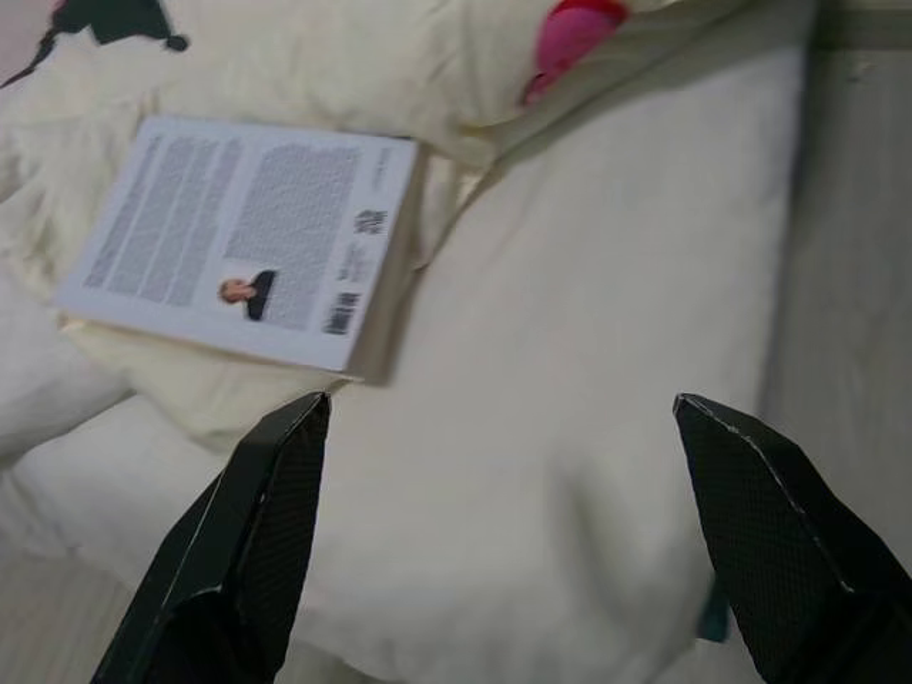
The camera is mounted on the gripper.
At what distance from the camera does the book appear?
approximately 0.331 meters

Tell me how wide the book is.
approximately 0.137 meters

